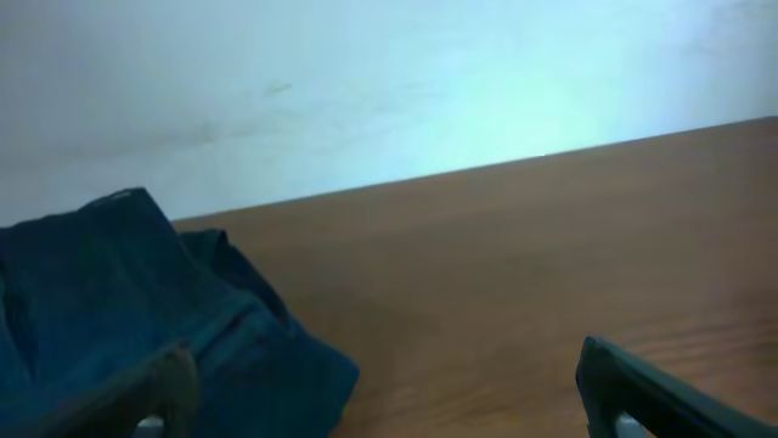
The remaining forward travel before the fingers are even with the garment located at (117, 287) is 12.4cm.
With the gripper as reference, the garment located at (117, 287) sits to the left.
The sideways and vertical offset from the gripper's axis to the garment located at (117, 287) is 16.6cm to the left and 7.0cm down.
